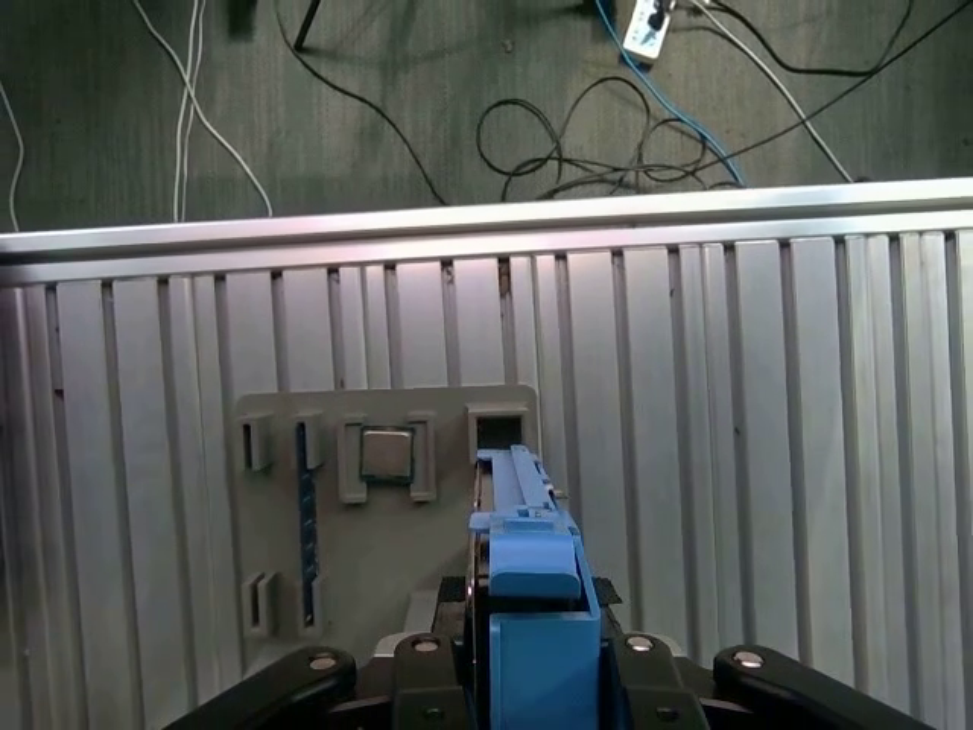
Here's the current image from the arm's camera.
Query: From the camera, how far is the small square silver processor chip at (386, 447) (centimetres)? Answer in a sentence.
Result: The small square silver processor chip at (386, 447) appears at a camera distance of 40.4 centimetres.
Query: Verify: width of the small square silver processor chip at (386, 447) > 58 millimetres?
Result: No
